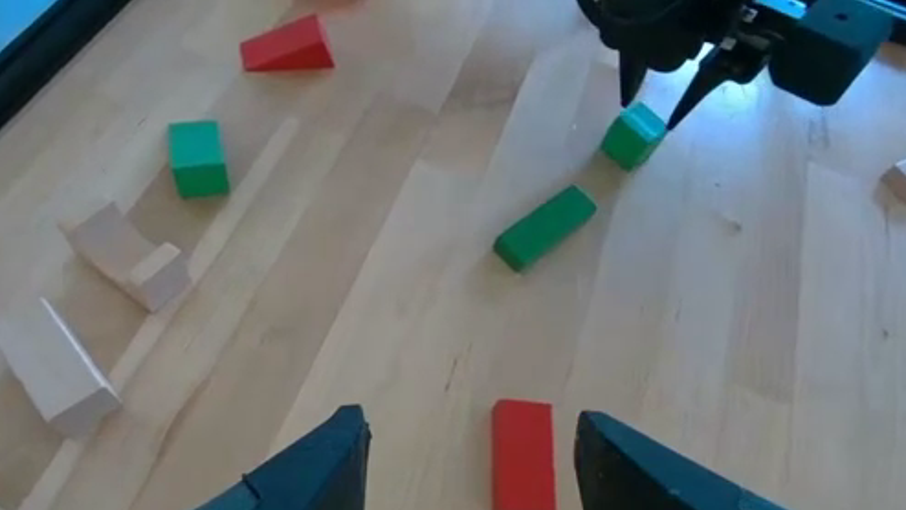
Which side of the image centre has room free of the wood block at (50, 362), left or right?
right
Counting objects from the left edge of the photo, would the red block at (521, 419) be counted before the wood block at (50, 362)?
no
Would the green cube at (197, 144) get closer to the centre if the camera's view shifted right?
no
